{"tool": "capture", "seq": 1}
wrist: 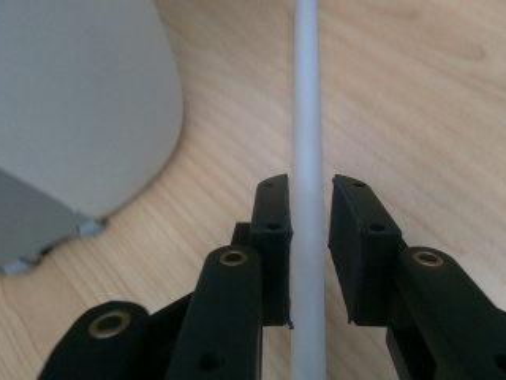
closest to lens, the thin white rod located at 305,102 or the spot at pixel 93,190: spot at pixel 93,190
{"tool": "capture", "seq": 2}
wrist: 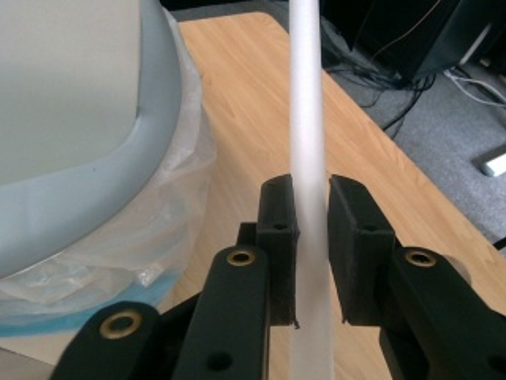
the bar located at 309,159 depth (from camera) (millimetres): 108
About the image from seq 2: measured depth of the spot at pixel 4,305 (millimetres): 89
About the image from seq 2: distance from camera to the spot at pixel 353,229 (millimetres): 76
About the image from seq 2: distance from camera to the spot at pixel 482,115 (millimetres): 1604
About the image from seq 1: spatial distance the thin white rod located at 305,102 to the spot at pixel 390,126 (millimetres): 41
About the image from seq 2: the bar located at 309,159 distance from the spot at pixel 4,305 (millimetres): 90
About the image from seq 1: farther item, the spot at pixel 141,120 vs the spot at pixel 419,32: spot at pixel 419,32
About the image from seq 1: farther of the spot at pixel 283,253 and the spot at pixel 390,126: spot at pixel 390,126
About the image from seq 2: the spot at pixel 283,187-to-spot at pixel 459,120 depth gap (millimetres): 1446
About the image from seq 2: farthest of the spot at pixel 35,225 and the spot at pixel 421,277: spot at pixel 35,225
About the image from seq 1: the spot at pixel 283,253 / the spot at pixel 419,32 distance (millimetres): 162
